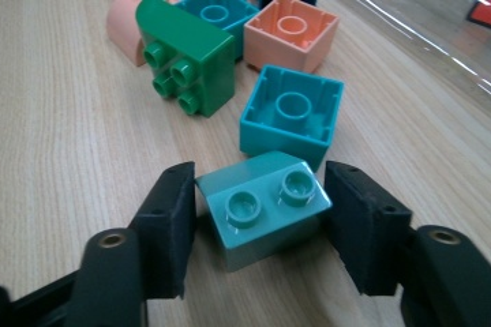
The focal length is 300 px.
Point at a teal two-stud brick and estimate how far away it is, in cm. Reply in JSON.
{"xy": [265, 195], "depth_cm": 7.9}
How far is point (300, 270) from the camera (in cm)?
10.0
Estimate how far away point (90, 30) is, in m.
0.166
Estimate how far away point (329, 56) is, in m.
0.155
